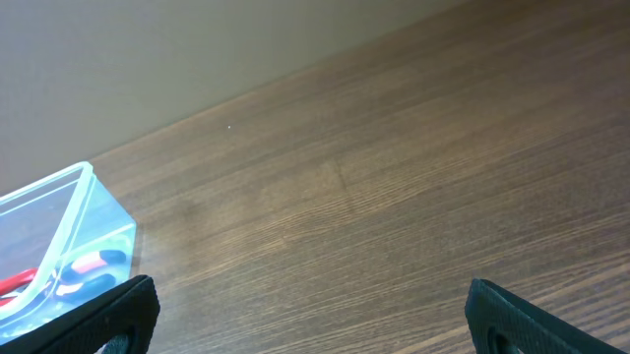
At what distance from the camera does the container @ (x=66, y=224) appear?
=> 268 mm
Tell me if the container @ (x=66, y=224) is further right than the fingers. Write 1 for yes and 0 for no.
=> 0
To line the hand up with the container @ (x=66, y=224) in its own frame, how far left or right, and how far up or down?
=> 210 mm left, then 78 mm down
